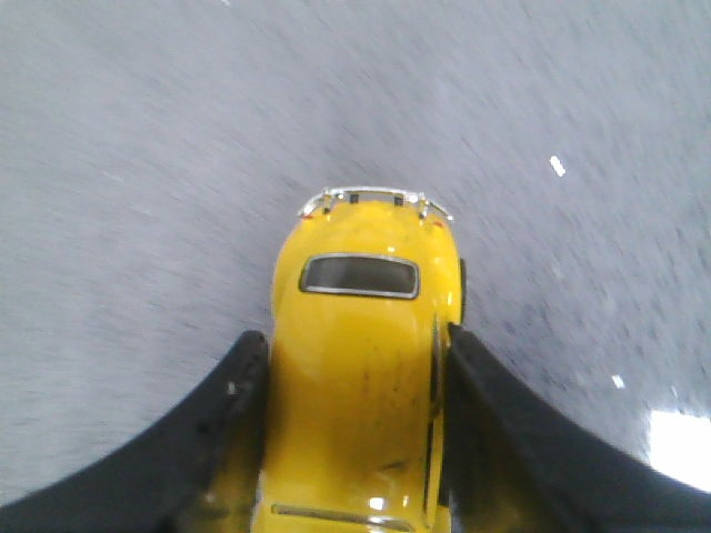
Operator: How far does the camera sit from pixel (x=441, y=46)? Round it.
Robot: 27 centimeters
Operator: How far does the camera sit from pixel (x=6, y=235)? Round it.
Robot: 30 centimeters
Operator: How far does the camera sit from pixel (x=624, y=232)? Round it.
Robot: 23 centimeters
Operator: How far does the camera sit from pixel (x=503, y=318)? Round it.
Robot: 23 centimeters
Operator: How far does the camera sit from pixel (x=67, y=450)? Round it.
Robot: 26 centimeters
Operator: How far does the camera sit from pixel (x=410, y=295)? Round it.
Robot: 11 centimeters
